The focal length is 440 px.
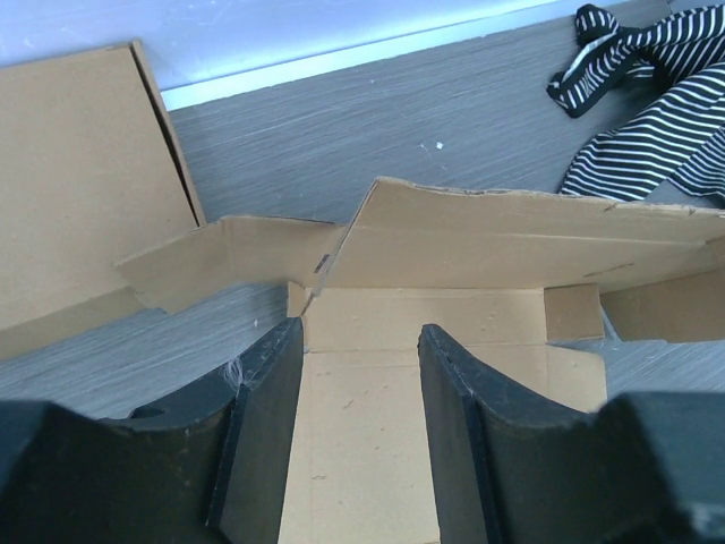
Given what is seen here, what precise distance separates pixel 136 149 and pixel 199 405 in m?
0.317

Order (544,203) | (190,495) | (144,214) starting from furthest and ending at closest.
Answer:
(144,214) → (544,203) → (190,495)

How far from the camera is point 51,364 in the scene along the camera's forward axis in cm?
35.6

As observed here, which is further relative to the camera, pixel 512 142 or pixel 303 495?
pixel 512 142

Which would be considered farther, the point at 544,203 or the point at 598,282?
the point at 598,282

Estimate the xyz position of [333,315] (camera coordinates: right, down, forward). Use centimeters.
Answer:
(-2.8, 3.9, 41.6)

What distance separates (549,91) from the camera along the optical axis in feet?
1.673

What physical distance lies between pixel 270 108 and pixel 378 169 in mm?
121

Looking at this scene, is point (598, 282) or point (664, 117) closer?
point (598, 282)

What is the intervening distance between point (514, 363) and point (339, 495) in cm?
21.5

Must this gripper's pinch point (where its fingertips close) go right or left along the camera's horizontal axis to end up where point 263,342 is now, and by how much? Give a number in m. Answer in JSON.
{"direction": "left", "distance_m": 0.025}

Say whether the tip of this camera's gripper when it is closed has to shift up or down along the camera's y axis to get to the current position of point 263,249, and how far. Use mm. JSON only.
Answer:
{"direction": "up", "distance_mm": 33}

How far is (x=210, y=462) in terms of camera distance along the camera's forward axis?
0.064 meters

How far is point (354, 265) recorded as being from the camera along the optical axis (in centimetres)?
33.5

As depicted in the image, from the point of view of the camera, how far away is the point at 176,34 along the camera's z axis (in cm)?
36.0

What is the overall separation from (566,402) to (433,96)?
0.354m

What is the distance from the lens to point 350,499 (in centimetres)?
39.8

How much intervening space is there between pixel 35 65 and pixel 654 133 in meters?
0.579

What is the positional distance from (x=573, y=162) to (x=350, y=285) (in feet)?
0.998

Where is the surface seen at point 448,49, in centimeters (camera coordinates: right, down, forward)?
(9.4, -24.8, 48.7)

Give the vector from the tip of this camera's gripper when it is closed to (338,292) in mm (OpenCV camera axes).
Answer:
(-21, 1, 270)

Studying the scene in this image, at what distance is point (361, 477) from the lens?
40.3 centimetres

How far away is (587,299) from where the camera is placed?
1.432 ft

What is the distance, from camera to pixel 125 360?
1.212 ft

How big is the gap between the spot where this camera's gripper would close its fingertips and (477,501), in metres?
0.083

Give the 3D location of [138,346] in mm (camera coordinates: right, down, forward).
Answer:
(-190, 61, 373)

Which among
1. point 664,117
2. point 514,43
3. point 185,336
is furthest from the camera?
point 514,43
